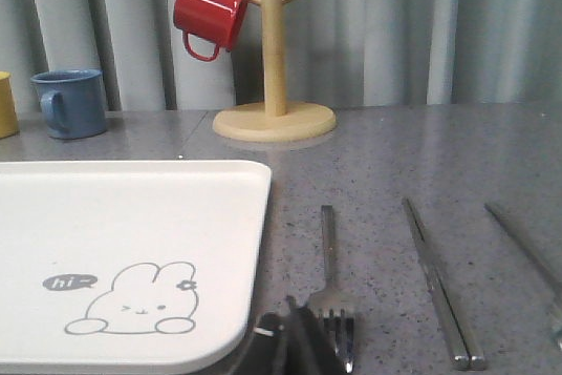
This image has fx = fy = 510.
left or right for the fork @ (329, 305)

Right.

left or right for the tray @ (106, 268)

Left.

Project the fingertip-to-tray @ (106, 268) vector onto the approach axis: how long is it?

About 18.9 cm.

How far away from the viewer does the fork @ (329, 305) sit?

About 26.9 cm.

